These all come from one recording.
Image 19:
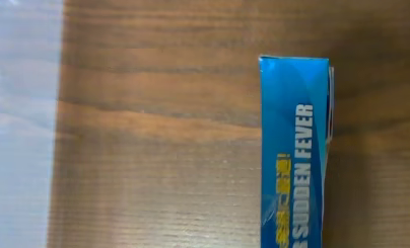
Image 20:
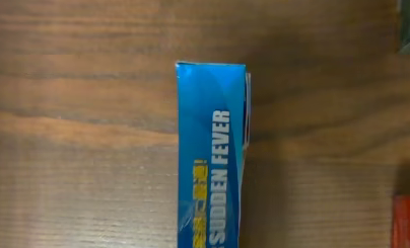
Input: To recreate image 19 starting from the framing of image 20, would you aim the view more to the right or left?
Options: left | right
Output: left
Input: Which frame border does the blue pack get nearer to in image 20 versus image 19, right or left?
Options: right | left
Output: left
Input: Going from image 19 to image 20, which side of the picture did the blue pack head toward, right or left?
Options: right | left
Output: left
